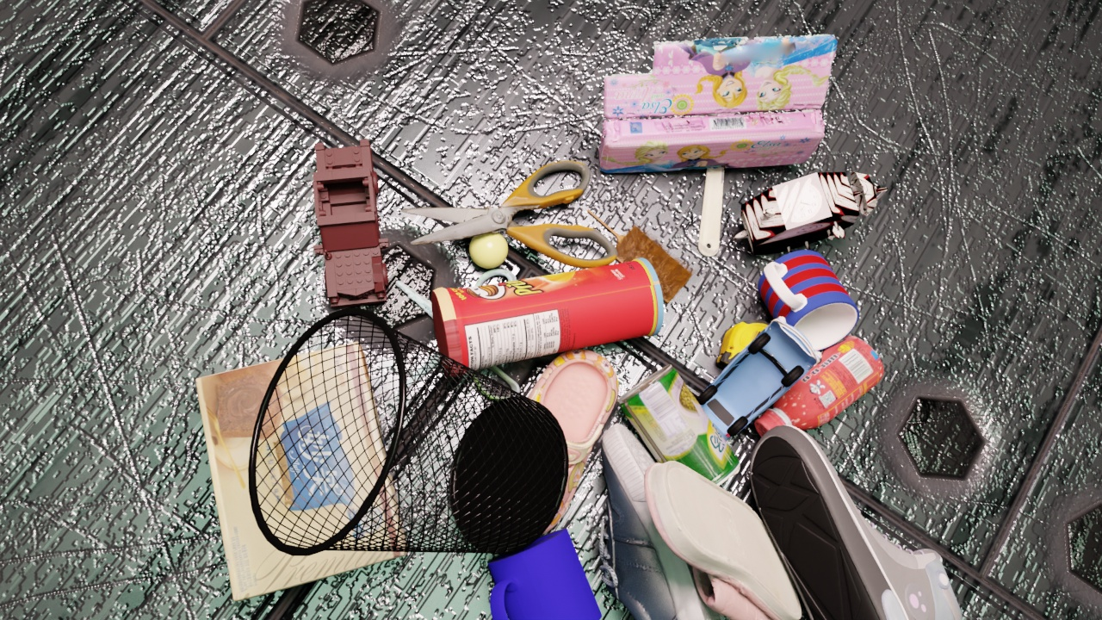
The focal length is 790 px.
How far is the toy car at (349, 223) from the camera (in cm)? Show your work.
Edge pixels: (341, 146), (356, 304)
Real size across the line of sight ≈ 16.0 cm
Apparent size = √((356 - 341)² + (304 - 146)²) = 159 px
Depth = focal length · real size / apparent size = 790 · 16.0 / 159 = 79.5 cm
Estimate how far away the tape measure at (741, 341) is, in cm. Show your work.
Edge pixels: (718, 367), (765, 322)
Real size across the line of sight ≈ 6.7 cm
Apparent size = √((765 - 718)² + (367 - 322)²) = 65 px
Depth = focal length · real size / apparent size = 790 · 6.7 / 65 = 81.4 cm
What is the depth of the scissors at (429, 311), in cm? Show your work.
Edge pixels: (395, 280), (520, 391)
Real size across the line of sight ≈ 17.1 cm
Apparent size = √((520 - 395)² + (391 - 280)²) = 167 px
Depth = focal length · real size / apparent size = 790 · 17.1 / 167 = 80.9 cm
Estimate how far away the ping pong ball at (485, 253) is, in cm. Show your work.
Edge pixels: (468, 250), (508, 250)
Real size across the line of sight ≈ 4.1 cm
Apparent size = 508 - 468 = 40 px
Depth = focal length · real size / apparent size = 790 · 4.1 / 40 = 81.0 cm
